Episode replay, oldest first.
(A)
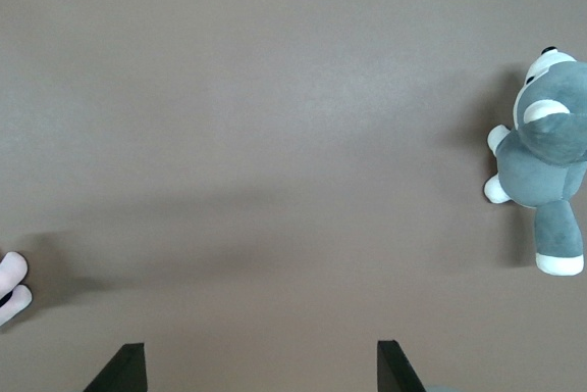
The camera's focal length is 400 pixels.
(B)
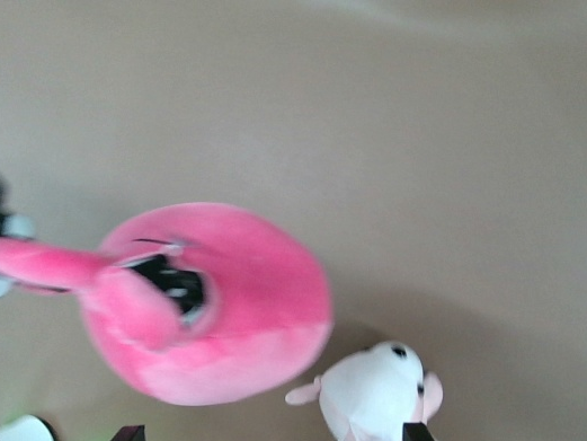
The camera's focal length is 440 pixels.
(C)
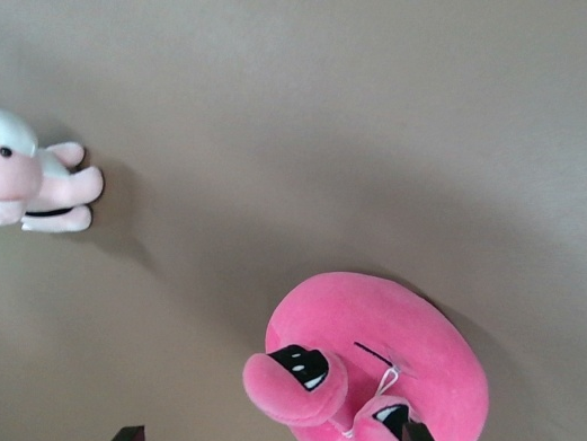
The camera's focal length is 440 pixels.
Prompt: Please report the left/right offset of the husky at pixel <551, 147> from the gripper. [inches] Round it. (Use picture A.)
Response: 12 in to the right

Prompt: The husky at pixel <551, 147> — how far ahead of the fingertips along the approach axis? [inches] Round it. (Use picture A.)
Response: 11 in

